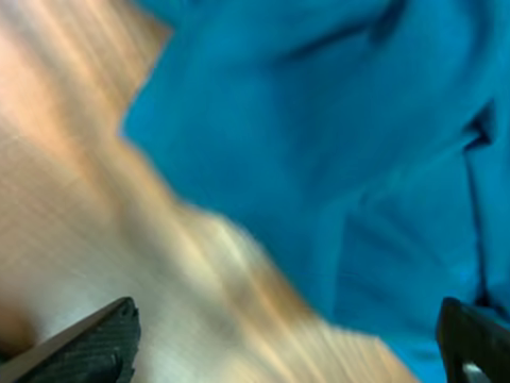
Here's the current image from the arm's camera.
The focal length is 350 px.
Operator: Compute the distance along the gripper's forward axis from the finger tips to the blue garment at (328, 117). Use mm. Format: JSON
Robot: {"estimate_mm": 175}
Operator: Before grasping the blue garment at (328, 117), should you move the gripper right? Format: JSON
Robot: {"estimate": true}
